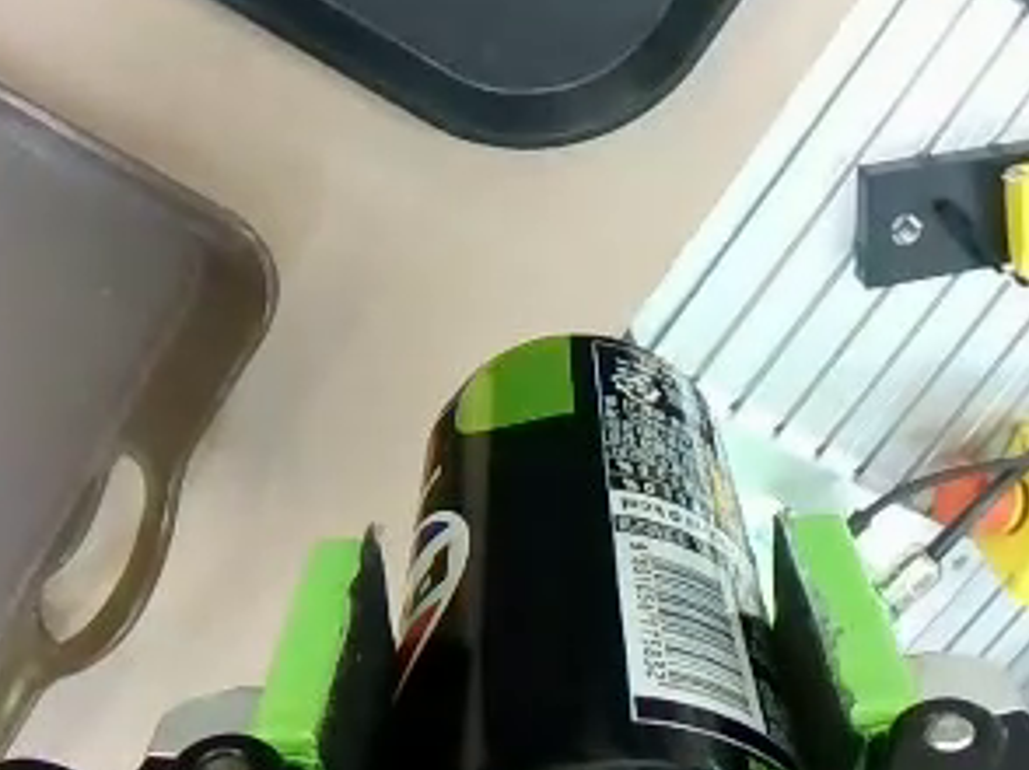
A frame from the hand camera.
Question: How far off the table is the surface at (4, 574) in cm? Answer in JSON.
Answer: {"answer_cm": 0.0}

